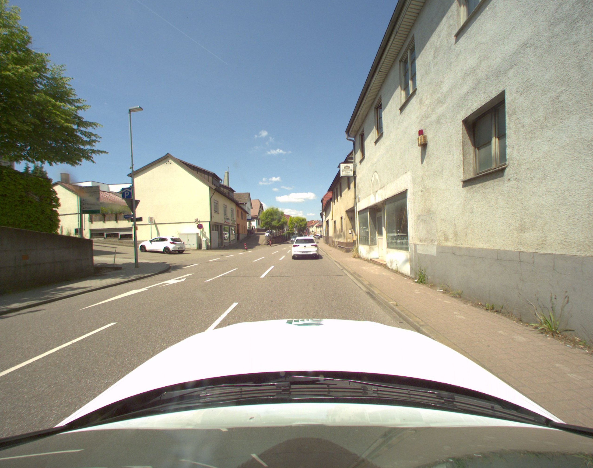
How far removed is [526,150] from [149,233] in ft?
98.9

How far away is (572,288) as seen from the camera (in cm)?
257

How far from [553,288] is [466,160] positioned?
266cm

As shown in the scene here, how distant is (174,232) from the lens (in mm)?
25736

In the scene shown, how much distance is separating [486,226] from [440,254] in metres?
1.43

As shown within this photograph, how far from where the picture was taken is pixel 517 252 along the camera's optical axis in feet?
10.6

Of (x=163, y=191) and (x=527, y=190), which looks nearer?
(x=527, y=190)

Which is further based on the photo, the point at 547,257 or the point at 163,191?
the point at 163,191

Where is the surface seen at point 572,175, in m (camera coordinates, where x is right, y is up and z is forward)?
(3.24, 0.68, 2.57)

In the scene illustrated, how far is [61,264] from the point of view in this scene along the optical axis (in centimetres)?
847

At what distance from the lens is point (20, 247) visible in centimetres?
728

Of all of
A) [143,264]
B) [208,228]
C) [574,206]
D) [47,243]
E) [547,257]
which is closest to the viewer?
[574,206]

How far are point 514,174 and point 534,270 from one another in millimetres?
1406

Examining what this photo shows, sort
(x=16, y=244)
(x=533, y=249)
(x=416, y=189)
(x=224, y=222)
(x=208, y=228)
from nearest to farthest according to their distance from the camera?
(x=533, y=249) → (x=416, y=189) → (x=16, y=244) → (x=208, y=228) → (x=224, y=222)

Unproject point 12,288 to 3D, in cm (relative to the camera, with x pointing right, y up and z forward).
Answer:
(-857, -161, 704)

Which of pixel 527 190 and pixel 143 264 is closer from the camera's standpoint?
pixel 527 190

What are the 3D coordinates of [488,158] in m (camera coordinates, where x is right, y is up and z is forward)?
(3.51, 1.37, 4.05)

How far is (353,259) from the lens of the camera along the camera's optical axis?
11.8 m

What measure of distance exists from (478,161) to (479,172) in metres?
0.25

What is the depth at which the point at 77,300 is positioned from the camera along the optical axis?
246 inches

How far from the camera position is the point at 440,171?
200 inches

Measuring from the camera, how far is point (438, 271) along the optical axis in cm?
518

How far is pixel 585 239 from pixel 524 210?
795mm
